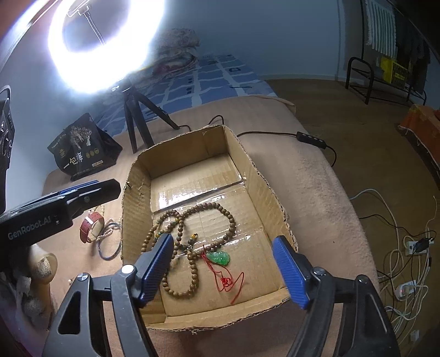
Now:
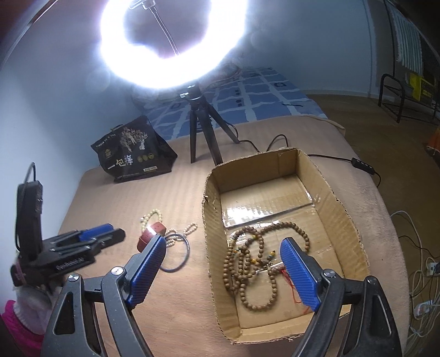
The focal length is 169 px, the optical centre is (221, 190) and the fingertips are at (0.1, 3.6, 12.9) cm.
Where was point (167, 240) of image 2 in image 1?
[107, 229]
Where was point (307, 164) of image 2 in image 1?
[232, 140]
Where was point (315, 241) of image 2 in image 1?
[242, 222]
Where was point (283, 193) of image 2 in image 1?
[210, 173]
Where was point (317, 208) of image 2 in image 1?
[246, 186]
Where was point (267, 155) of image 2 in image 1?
[190, 135]
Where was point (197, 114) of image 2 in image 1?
[128, 105]
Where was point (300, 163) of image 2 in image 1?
[227, 140]
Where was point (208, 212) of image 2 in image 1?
[131, 198]
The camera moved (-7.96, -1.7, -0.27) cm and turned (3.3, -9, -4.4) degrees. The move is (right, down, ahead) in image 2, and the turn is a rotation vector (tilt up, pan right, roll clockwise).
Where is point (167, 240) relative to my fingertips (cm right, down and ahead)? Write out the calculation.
Match in image 1: (107, 229)
Lens distortion: too large to triangulate
Depth ≈ 29.1 cm
Right of the camera ≈ -9.9 cm
Down from the camera ≈ 9.1 cm
From the fingertips = (right, down, depth) − fingertips = (-9.9, 9.1, 29.1) − (0.1, 3.6, 12.9) = (-10.0, 5.5, 16.2) cm
Between the fingers? no
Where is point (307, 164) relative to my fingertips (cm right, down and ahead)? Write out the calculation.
Match in image 1: (232, 140)
Lens distortion: too large to triangulate
Depth ≈ 24.8 cm
Right of the camera ≈ 13.9 cm
Down from the camera ≈ -4.2 cm
From the fingertips = (right, down, depth) − fingertips = (13.9, -4.2, 24.8) − (0.1, 3.6, 12.9) = (13.8, -7.8, 11.9) cm
Between the fingers? no
